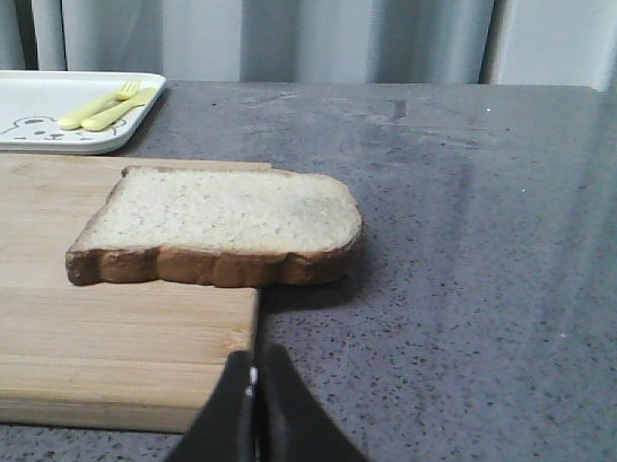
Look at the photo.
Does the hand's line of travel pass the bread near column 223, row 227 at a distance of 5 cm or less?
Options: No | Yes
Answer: Yes
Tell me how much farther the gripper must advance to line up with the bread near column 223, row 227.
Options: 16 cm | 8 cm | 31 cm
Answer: 16 cm
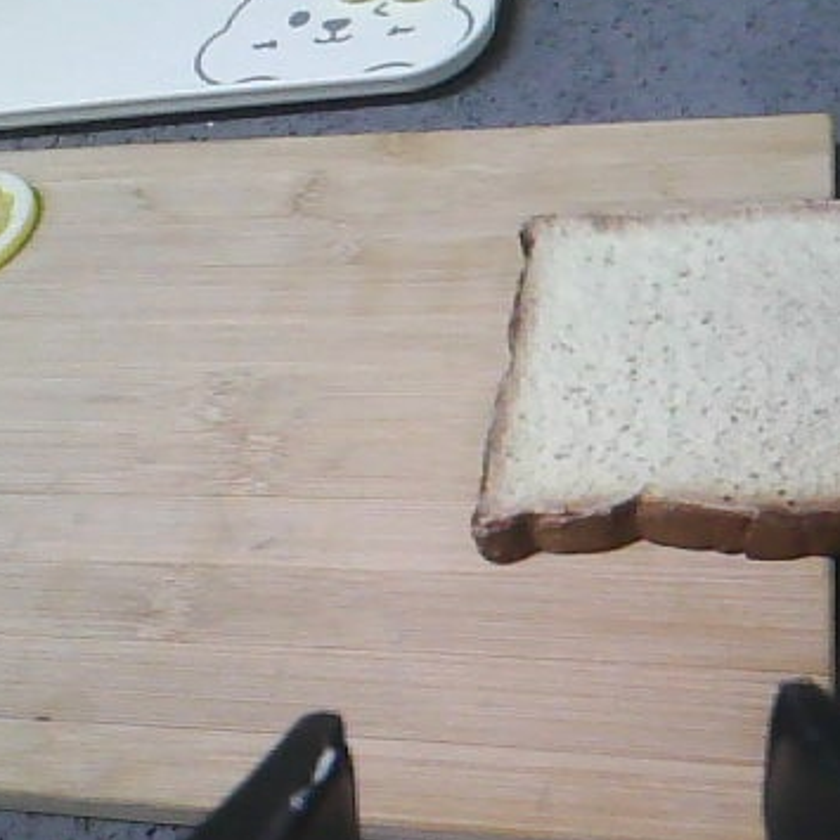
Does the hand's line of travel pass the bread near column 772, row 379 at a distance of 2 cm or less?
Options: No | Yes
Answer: No
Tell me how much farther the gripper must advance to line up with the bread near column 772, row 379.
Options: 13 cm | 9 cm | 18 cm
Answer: 18 cm
